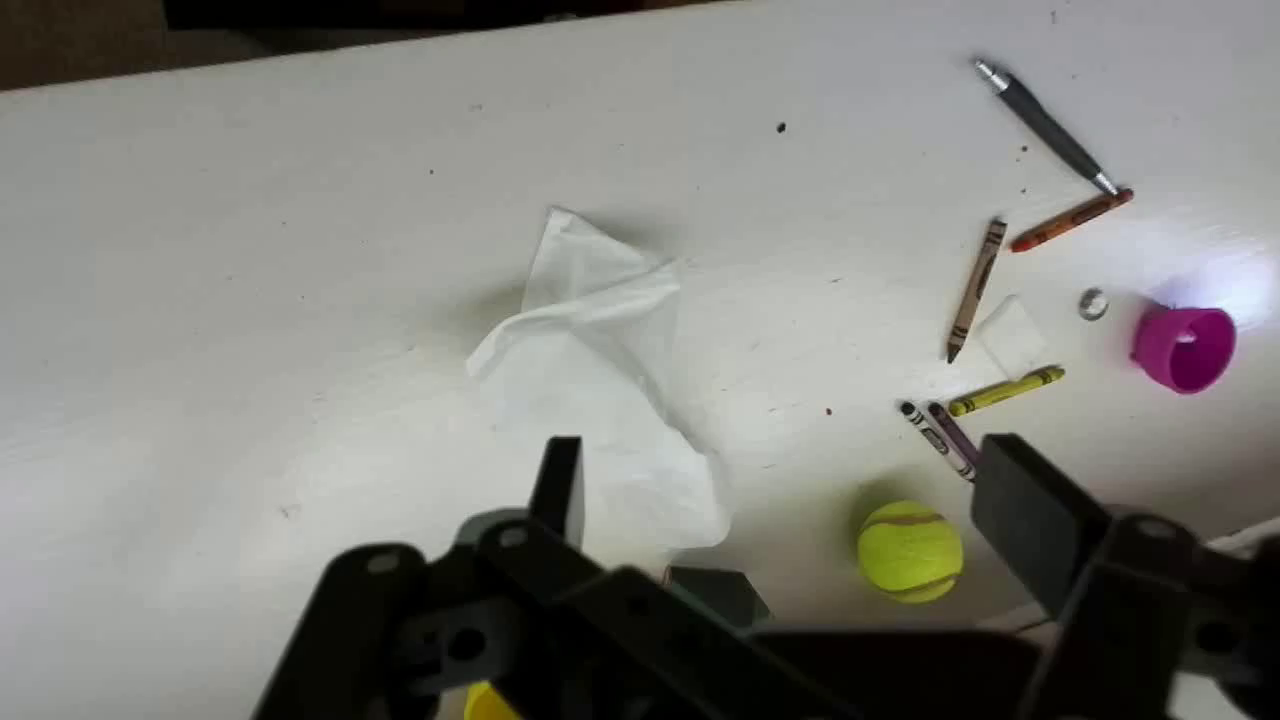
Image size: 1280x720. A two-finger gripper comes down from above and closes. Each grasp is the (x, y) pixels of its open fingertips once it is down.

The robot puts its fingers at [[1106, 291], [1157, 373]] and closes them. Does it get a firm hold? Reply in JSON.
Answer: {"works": false, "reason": "finger_hits_object"}

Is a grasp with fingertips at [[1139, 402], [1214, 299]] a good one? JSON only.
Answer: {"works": true}

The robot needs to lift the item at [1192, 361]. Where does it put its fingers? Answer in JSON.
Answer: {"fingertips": [[1143, 396], [1194, 287]]}

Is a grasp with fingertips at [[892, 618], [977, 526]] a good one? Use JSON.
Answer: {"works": false, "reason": "slips"}

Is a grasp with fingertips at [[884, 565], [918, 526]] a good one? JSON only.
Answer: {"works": false, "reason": "too_narrow"}

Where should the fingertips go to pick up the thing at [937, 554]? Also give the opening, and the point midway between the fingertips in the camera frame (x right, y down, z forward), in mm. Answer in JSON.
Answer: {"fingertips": [[857, 592], [946, 499]], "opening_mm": 82, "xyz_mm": [164, 116, 468]}

